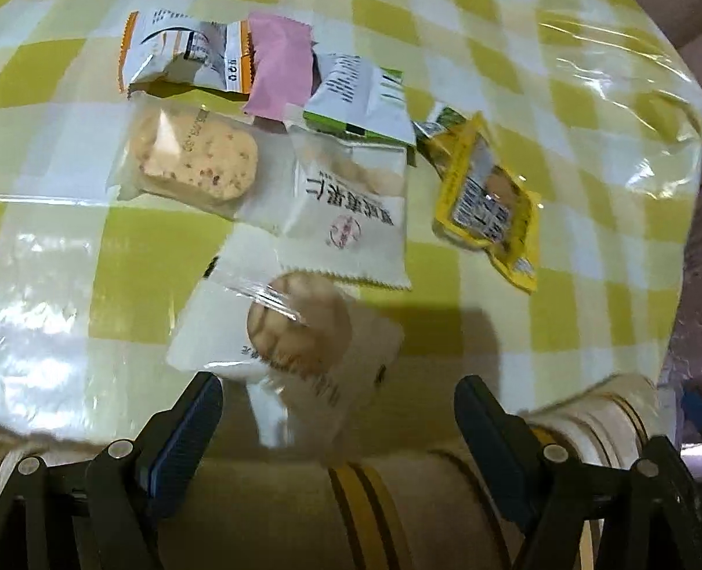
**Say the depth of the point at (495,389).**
167 millimetres

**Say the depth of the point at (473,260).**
179 millimetres

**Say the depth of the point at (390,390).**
144 millimetres

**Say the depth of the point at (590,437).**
132 millimetres

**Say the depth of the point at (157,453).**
66 millimetres

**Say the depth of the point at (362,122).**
153 millimetres

